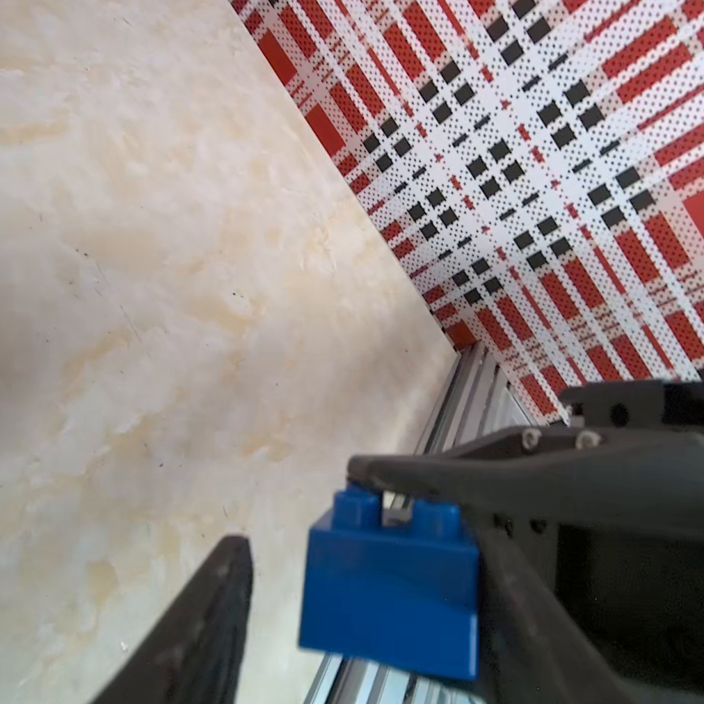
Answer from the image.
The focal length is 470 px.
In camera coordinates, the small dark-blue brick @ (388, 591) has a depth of 8.9 centimeters.
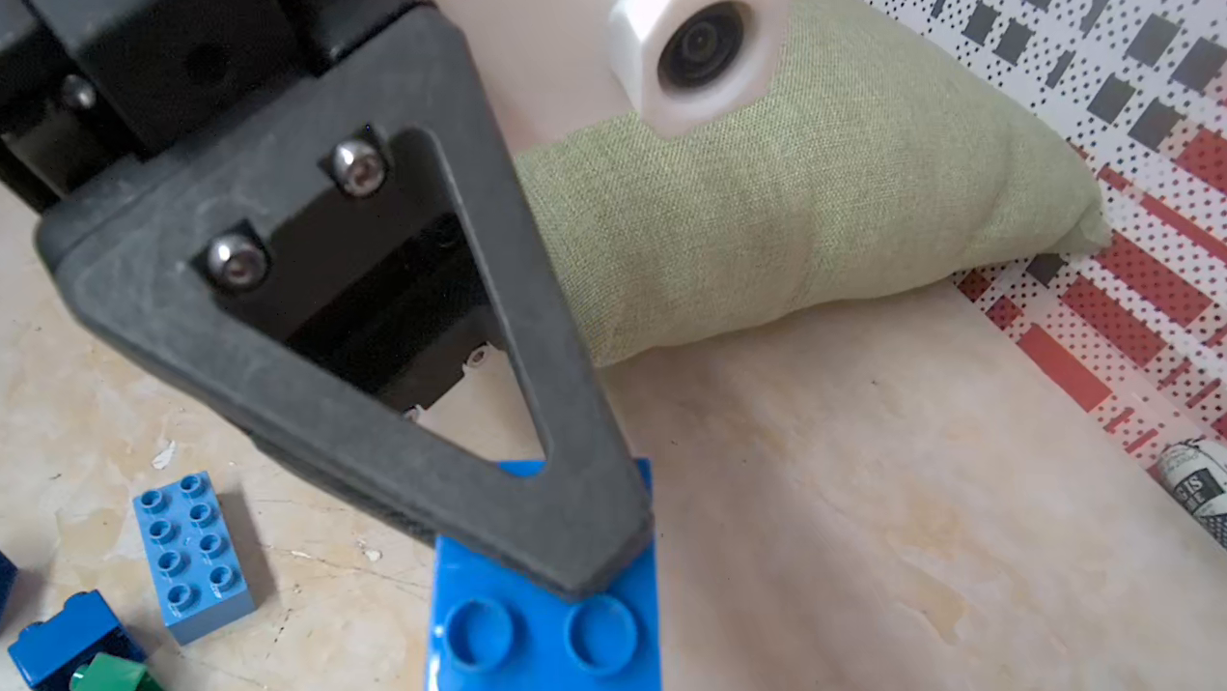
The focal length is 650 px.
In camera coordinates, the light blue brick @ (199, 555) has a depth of 27.9 centimeters.
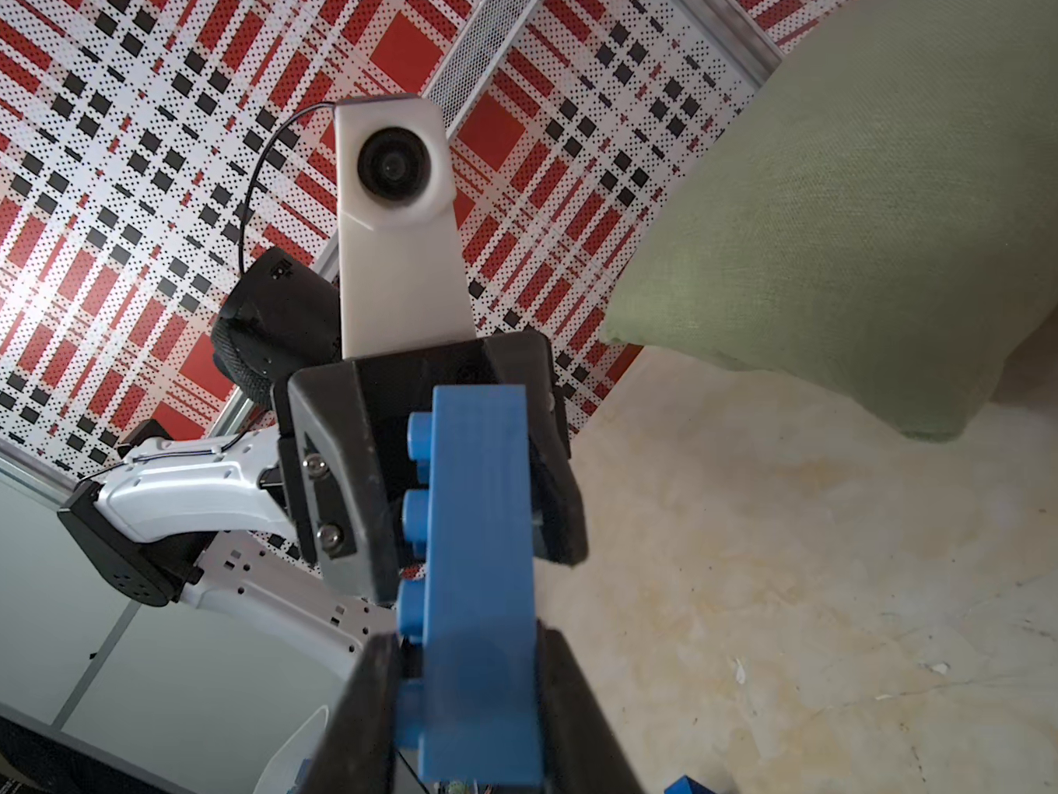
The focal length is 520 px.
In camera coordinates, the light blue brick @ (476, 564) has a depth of 9.8 centimeters.
